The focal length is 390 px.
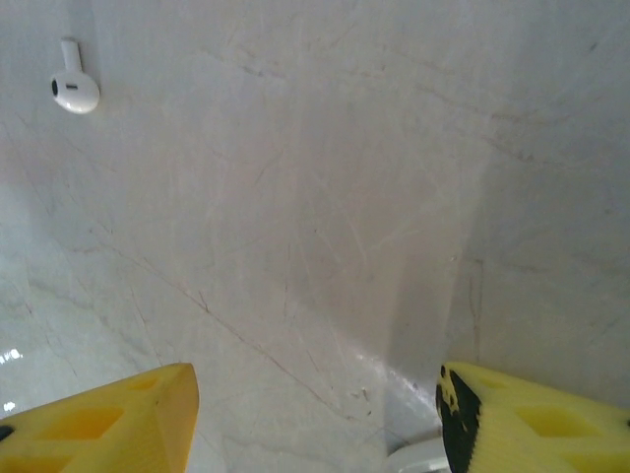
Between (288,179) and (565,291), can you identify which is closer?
(565,291)

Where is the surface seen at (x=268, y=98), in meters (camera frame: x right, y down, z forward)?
(-0.012, -0.040, 0.110)

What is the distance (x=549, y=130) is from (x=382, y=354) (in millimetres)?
65

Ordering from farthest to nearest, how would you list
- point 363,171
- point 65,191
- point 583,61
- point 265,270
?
point 65,191 → point 265,270 → point 363,171 → point 583,61

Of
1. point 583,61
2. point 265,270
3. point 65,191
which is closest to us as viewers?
point 583,61

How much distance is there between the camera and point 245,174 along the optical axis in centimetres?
11.9

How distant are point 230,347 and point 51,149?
0.132 metres

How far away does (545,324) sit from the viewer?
8.0 cm

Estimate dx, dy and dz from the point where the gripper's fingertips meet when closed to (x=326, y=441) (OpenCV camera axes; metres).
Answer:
(0.003, 0.027, 0.023)

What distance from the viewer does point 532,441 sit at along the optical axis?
5.8cm

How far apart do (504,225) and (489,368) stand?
0.033 metres

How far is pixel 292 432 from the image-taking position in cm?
12.3

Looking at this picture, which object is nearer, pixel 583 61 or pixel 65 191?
pixel 583 61

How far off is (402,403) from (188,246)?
0.087 meters

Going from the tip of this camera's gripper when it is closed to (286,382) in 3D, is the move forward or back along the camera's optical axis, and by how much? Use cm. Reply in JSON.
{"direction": "forward", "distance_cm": 2.9}

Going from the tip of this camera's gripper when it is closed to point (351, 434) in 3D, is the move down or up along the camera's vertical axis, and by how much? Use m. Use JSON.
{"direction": "down", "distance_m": 0.021}

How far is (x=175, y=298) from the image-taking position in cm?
14.6

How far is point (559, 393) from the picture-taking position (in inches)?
2.85

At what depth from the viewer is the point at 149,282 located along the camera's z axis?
0.153m

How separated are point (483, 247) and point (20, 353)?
0.894 feet

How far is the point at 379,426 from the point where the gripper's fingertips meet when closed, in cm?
2.7

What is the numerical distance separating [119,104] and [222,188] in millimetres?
62

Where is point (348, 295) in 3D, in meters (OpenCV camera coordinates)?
(0.010, 0.015, 0.105)

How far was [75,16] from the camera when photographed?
15.6 cm

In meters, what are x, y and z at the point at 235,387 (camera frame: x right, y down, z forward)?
(-0.026, 0.052, 0.135)

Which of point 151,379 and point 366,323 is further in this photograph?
point 366,323

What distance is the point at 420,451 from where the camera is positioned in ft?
0.314
